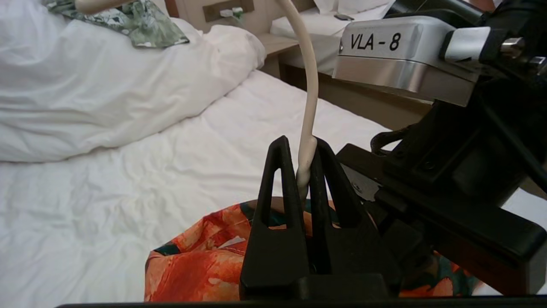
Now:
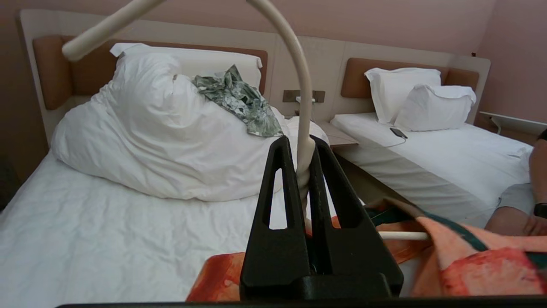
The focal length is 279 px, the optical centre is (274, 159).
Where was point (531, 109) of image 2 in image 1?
out of view
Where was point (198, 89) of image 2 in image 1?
[47, 7]
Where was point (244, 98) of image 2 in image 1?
[120, 7]
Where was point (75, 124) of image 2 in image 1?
out of view
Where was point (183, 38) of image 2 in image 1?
out of view
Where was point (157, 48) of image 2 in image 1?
out of view
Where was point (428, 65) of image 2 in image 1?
out of view
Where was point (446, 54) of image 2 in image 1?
out of view
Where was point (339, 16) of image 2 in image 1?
out of view
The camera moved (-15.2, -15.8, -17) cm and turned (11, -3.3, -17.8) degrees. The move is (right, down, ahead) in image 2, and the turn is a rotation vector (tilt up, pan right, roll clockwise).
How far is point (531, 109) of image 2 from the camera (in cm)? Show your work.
Same point in image 1: out of view, so can't triangulate
Estimated depth ≈ 215.9 cm
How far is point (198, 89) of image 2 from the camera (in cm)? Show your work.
Same point in image 1: (47, 7)
Lens distortion: small
With the camera's turn undone = (47, 7) rotated by (-11, 3.3, 17.8) degrees = (133, 24)
Shift in x = 133 - 198 = -65 px
Pixels from centre = 133 - 274 = -141 px
Depth = (focal length × move right - pixels from centre × move ahead) / shift = (279 × (-15.2) - (-141) × (-17)) / (-65) = (-4240.8 - 2397) / (-65) = -6637.8 / (-65) = 102.1 cm
